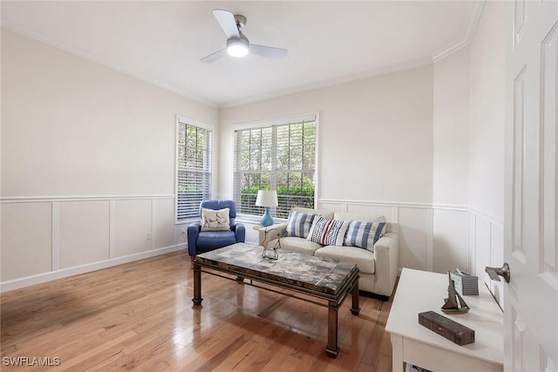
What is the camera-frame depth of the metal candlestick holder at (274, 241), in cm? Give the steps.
Edge pixels: (271, 230), (269, 259)
Actual size parallel to the image plane ≈ 30.5 cm
Apparent size = √((271 − 269)² + (259 − 230)²) = 29 px
Focal length ≈ 240 px
Distance from the camera = focal length × actual size / apparent size = 240 × 30.5 / 29 = 252.4 cm
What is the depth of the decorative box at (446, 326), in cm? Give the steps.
Edge pixels: (418, 314), (474, 341)
Actual size parallel to the image plane ≈ 30.6 cm
Apparent size = √((474 − 418)² + (341 − 314)²) = 62 px
Distance from the camera = focal length × actual size / apparent size = 240 × 30.6 / 62 = 118.5 cm
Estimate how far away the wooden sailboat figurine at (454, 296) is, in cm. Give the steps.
Edge pixels: (447, 272), (468, 311)
Actual size parallel to the image plane ≈ 25.9 cm
Apparent size = √((468 − 447)² + (311 − 272)²) = 44 px
Distance from the camera = focal length × actual size / apparent size = 240 × 25.9 / 44 = 141.3 cm
